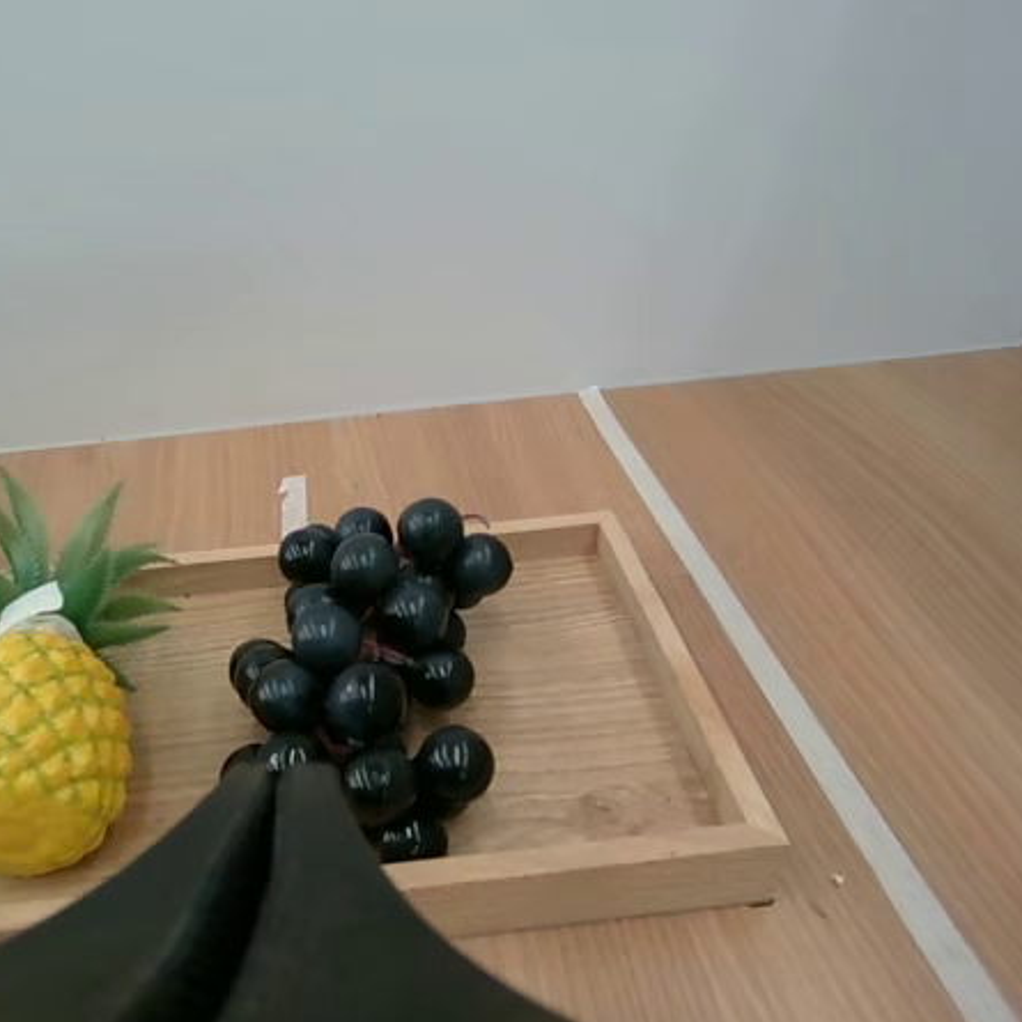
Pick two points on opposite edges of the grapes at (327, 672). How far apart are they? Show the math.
True size ≈ 7.6 cm
Edge pixels: (230, 665), (472, 684)
Size in pixels = √((472 − 230)² + (684 − 665)²) = 243 px
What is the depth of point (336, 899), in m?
0.08
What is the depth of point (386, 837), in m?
0.24
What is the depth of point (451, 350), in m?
0.47
